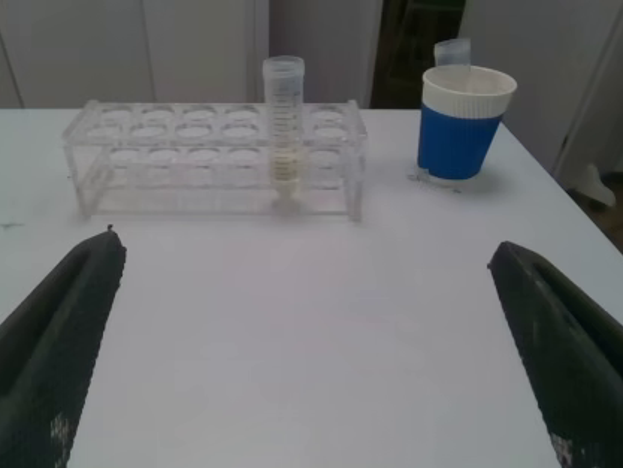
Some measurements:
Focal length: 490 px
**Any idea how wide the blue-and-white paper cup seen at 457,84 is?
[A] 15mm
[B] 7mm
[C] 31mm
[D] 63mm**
[D]

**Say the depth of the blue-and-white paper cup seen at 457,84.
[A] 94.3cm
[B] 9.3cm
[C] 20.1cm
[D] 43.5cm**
[D]

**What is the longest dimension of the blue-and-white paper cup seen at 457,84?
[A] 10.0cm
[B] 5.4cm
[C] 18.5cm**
[A]

